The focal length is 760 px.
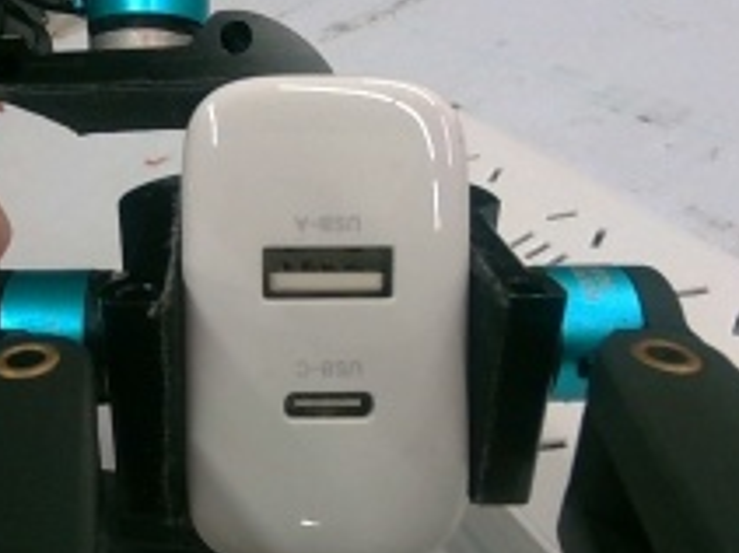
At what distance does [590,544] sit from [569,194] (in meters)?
0.159

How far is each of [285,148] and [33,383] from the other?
3.6 cm

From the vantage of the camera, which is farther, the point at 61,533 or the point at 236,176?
the point at 236,176

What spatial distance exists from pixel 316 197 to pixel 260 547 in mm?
40

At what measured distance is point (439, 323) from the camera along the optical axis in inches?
3.51

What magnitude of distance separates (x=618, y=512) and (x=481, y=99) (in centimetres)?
27.7

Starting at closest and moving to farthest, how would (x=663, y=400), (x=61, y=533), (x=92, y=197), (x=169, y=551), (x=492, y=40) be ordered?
(x=61, y=533) → (x=663, y=400) → (x=169, y=551) → (x=92, y=197) → (x=492, y=40)

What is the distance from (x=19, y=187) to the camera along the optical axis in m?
0.360

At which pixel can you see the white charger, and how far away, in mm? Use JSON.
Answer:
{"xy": [323, 320], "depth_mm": 86}

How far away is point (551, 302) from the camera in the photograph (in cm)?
8.5

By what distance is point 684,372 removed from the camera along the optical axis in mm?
78

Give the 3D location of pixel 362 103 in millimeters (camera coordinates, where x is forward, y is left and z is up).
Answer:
(85, 1, 19)

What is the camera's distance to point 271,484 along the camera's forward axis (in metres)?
0.087

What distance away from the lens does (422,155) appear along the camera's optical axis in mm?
87

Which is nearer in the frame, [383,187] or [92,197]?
[383,187]

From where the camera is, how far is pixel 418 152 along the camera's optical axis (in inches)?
3.43

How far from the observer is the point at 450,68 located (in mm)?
363

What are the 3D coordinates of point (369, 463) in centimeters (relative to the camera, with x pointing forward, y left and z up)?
(8.8, 0.0, -2.1)
